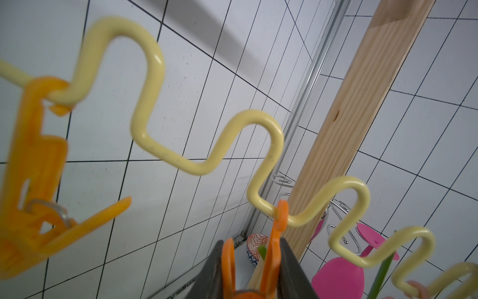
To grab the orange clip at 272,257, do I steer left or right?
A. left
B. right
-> B.
